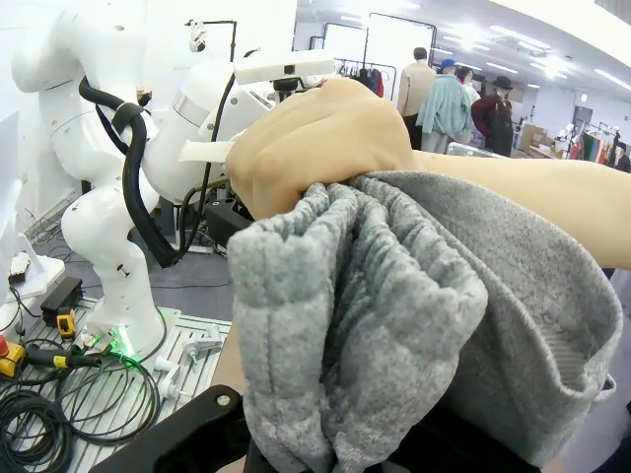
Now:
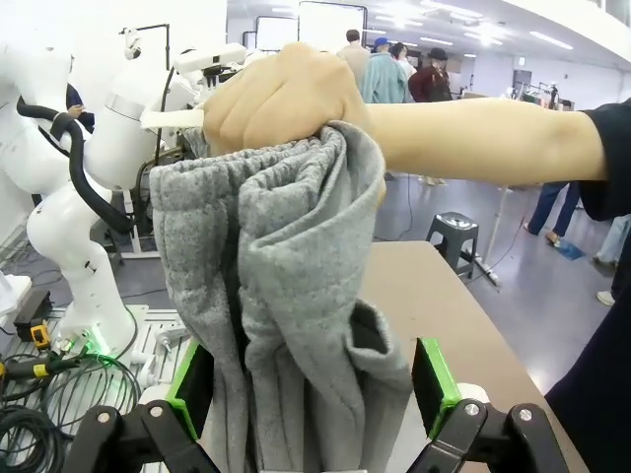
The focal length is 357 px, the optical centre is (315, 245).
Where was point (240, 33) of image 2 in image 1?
[307, 36]
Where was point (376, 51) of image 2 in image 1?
[442, 72]
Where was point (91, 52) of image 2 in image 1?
[154, 40]
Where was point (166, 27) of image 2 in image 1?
[233, 24]
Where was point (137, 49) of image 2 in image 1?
[202, 43]
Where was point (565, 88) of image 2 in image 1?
[624, 130]
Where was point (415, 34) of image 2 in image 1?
[481, 59]
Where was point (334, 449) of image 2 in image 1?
out of view
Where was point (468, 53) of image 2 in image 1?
[532, 83]
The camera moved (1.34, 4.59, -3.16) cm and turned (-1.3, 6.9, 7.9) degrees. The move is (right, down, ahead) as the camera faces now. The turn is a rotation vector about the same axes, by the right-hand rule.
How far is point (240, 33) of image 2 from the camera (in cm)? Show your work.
Match in image 1: (307, 36)
Lens distortion: too large to triangulate
Estimated depth ≈ 460.1 cm
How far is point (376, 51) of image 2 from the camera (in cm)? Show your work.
Match in image 1: (442, 72)
Lens distortion: too large to triangulate
Estimated depth ≈ 351.7 cm
